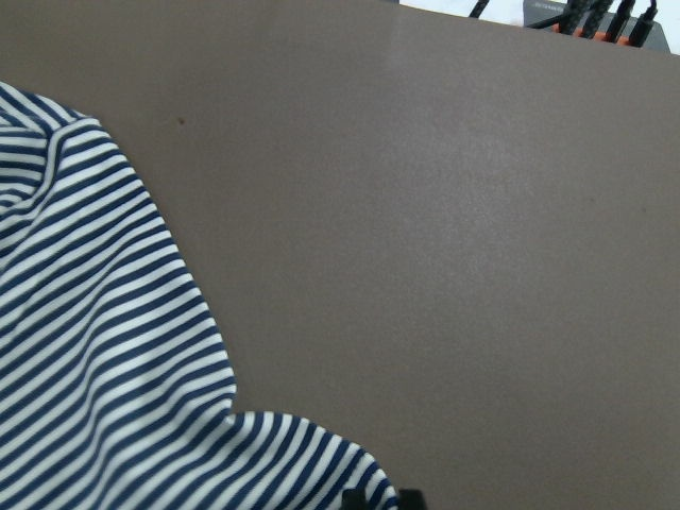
Query: Estimate the true distance between the spot at pixel (460, 440) and the spot at pixel (62, 113). Report lengths in cm. Leave out the unit.
Result: 19
Query: Range to the spot at pixel (168, 239) in cm? Leave out the unit.
Result: 18
Query: Give me the depth of the spot at pixel (304, 201). Report lengths in cm. Leave out the unit.
Result: 19
Query: Next: the spot at pixel (460, 440) or the spot at pixel (23, 101), which is closer to the camera?
Result: spot at pixel (460, 440)
Query: What is the distance between the camera and the spot at pixel (384, 448) in cm? Leave out the unit.
Result: 17
Query: Report the depth value at the spot at pixel (62, 113). Report lengths in cm. Leave out the unit.
Result: 19
Query: Could you estimate how far the spot at pixel (45, 295) is from the camera in cm? Leave out the unit.
Result: 17
